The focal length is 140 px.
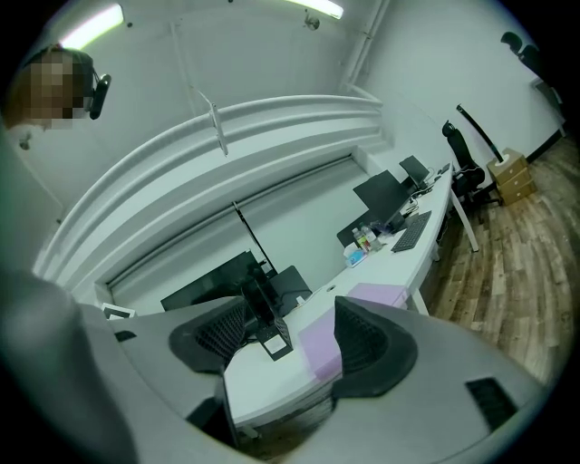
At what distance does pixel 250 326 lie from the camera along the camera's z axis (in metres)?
0.642

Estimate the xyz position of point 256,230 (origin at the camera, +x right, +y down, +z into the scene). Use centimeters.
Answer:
(-29.4, 1.2, 122.1)

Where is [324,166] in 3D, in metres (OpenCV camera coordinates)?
(0.454, -0.787, 1.592)

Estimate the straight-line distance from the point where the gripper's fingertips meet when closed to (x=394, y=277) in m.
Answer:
0.534

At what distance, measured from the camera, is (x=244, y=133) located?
91.5 cm

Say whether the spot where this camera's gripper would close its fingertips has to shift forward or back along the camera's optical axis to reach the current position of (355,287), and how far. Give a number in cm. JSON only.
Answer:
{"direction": "forward", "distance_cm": 38.9}

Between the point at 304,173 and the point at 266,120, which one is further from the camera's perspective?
the point at 304,173

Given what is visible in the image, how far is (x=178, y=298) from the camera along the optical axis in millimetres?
581

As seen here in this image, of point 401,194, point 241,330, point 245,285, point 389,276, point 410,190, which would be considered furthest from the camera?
point 410,190

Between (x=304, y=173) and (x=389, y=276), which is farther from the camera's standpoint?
(x=304, y=173)

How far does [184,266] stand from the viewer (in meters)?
1.021

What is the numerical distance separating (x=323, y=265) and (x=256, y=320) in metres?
0.742

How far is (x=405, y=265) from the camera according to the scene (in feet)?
1.424

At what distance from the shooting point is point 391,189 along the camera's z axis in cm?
89.0

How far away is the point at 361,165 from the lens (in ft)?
5.652

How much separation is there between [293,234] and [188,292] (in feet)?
3.006

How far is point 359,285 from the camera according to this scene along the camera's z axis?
490 mm

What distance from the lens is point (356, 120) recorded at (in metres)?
1.675

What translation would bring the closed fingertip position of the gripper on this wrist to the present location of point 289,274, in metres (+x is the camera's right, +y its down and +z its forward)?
(0.014, 0.236, 0.751)

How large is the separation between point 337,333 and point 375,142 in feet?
8.574

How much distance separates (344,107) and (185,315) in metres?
2.188

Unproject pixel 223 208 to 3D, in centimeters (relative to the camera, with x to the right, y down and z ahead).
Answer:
(-61.8, -19.4, 122.4)

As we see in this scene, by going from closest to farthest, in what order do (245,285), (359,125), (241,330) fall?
(241,330)
(245,285)
(359,125)

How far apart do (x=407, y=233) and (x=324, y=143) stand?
1445 millimetres

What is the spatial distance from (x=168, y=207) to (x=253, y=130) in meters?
0.986

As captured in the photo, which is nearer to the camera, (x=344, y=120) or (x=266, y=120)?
(x=266, y=120)

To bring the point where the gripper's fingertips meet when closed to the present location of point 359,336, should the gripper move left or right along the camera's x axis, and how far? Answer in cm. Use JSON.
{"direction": "right", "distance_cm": 4.6}
